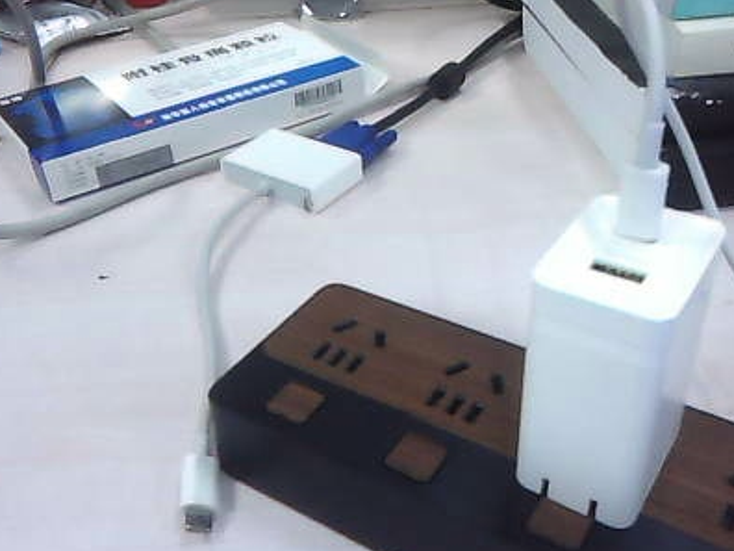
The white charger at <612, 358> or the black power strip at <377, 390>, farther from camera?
black power strip

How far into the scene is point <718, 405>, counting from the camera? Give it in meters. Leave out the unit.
0.286

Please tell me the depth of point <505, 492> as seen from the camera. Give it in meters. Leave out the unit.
0.223

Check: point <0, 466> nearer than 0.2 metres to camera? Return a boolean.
false

